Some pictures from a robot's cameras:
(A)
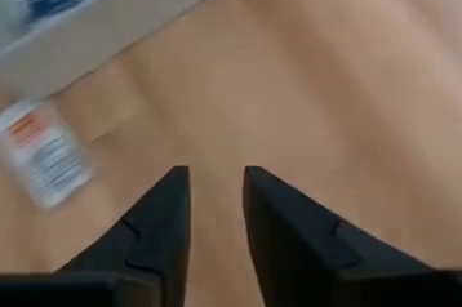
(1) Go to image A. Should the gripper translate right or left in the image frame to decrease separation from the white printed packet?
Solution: Left.
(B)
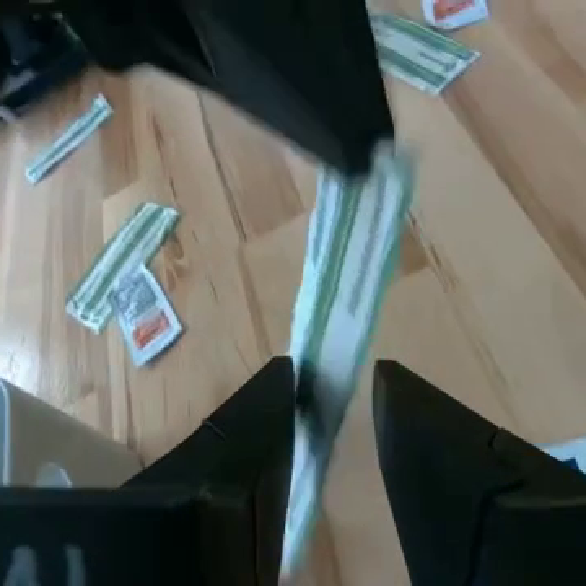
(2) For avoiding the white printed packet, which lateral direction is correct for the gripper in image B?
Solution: Right.
